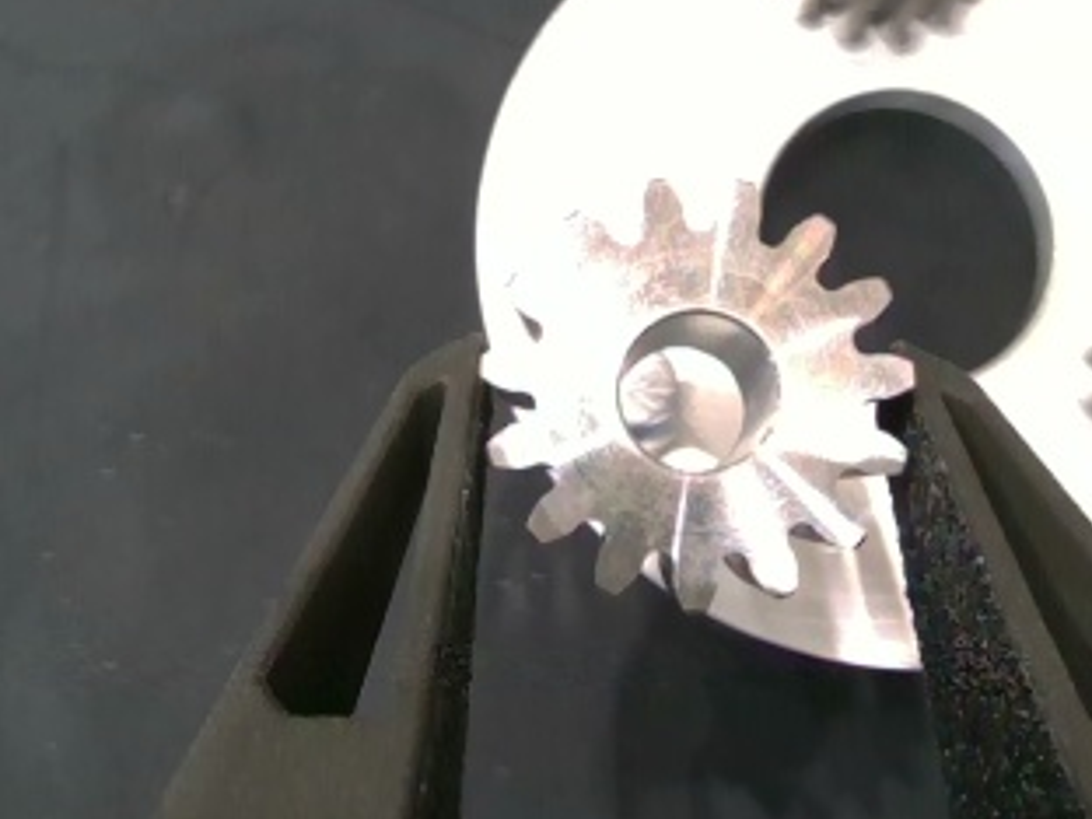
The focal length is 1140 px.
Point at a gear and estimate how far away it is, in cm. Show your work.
Location: (747, 386)
Opposite edges: (698, 229), (698, 610)
Apparent size = 610 − 229 = 381 px
Physical size ≈ 3.6 cm
Depth = focal length × physical size ÷ apparent size = 1140 × 3.6 ÷ 381 = 10.8 cm
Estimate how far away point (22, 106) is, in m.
0.200
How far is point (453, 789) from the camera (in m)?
0.083
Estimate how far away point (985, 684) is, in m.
0.089
